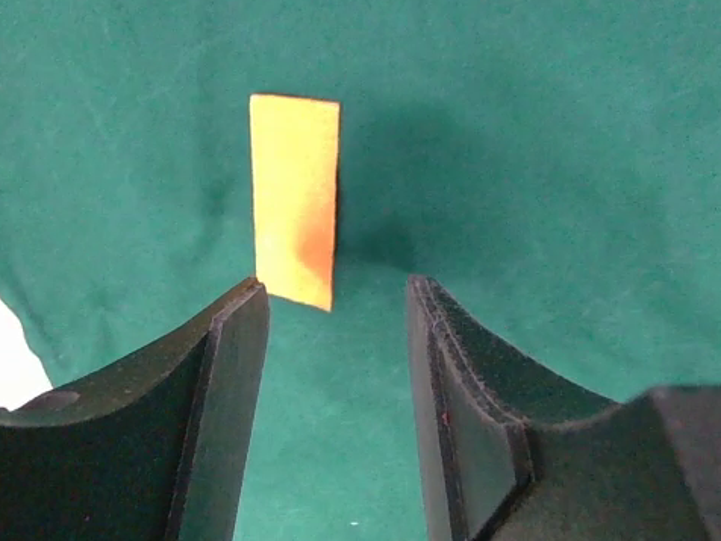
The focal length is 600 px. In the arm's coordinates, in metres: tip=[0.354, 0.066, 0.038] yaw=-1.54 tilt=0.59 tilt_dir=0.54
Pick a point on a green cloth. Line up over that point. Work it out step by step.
Green cloth: at (576, 49)
Where the gripper would land: (354, 264)
Gap right in the picture ≈ 0.051 m
Gap up in the picture ≈ 0.058 m
Picture right, in the arm's axes = (cos(yaw), sin(yaw)) = (cos(-1.54), sin(-1.54)) = (0.031, -1.000)
Picture up, in the arm's axes = (-sin(yaw), cos(yaw)) = (1.000, 0.031)
Move = gap right · picture right + gap up · picture up = 0.051 · (0.031, -1.000) + 0.058 · (1.000, 0.031) = (0.060, -0.049) m
Target = tip + move = (0.354, 0.066) + (0.060, -0.049) = (0.414, 0.017) m
Length of the move = √(0.060² + (-0.049)²) = 0.077 m
Lined up before moving (within 0.02 m)? 0.077 ≥ 0.02, so no
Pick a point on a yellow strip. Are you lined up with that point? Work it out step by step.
Yellow strip: at (293, 131)
Where the gripper would land: (354, 264)
Gap right in the picture ≈ -0.015 m
Gap up in the picture ≈ 0.036 m
Picture right, in the arm's axes = (cos(yaw), sin(yaw)) = (cos(-1.54), sin(-1.54)) = (0.031, -1.000)
Picture up, in the arm's axes = (-sin(yaw), cos(yaw)) = (1.000, 0.031)
Move = gap right · picture right + gap up · picture up = -0.015 · (0.031, -1.000) + 0.036 · (1.000, 0.031) = (0.036, 0.016) m
Target = tip + move = (0.354, 0.066) + (0.036, 0.016) = (0.390, 0.082) m
Length of the move = √(0.036² + 0.016²) = 0.039 m
Lined up (within 0.02 m)? 0.039 ≥ 0.02, so no
